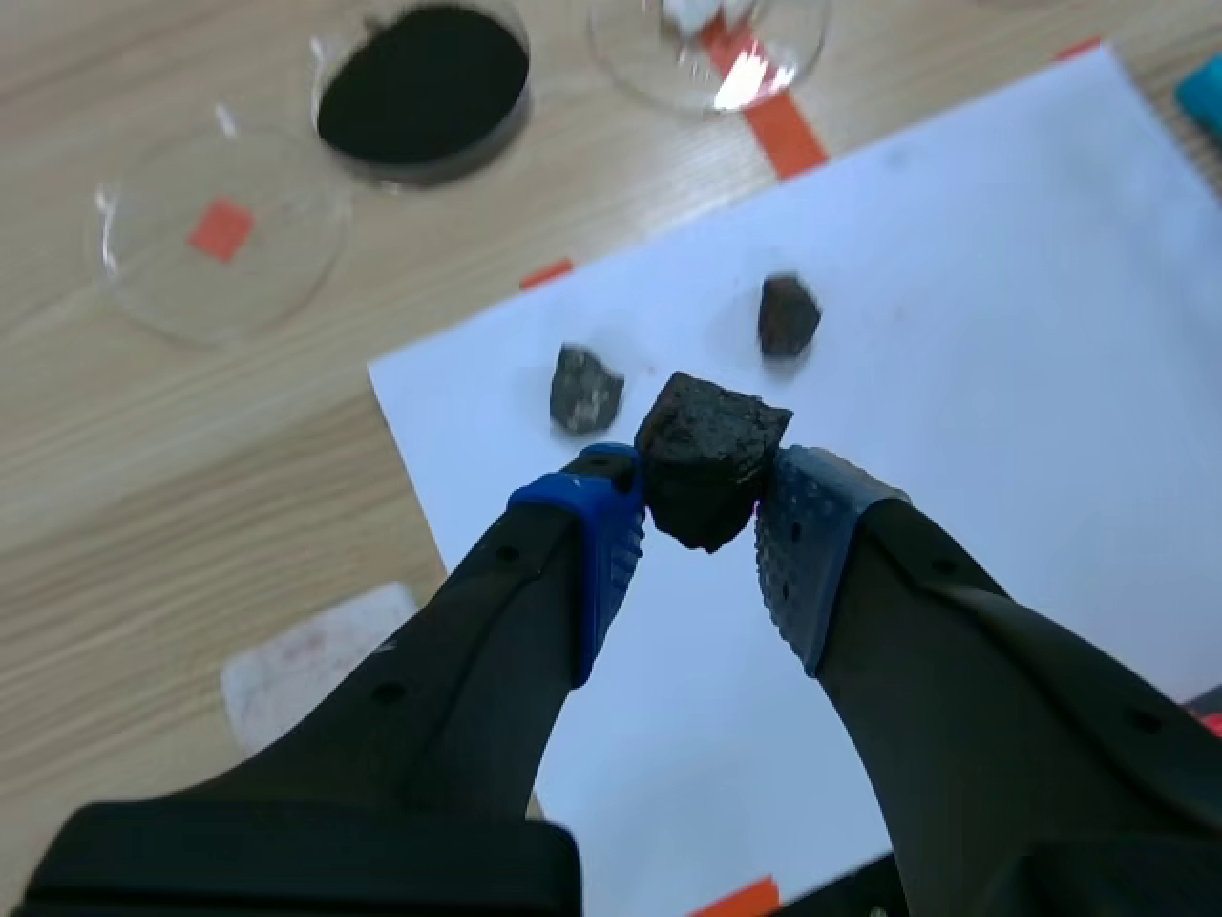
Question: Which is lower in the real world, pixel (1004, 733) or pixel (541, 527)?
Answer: pixel (541, 527)

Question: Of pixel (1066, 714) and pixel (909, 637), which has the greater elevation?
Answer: pixel (1066, 714)

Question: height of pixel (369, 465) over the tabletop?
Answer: approx. 0.0 inches

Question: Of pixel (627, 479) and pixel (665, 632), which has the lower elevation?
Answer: pixel (665, 632)

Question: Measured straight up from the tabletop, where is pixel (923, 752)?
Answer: approx. 5.6 inches

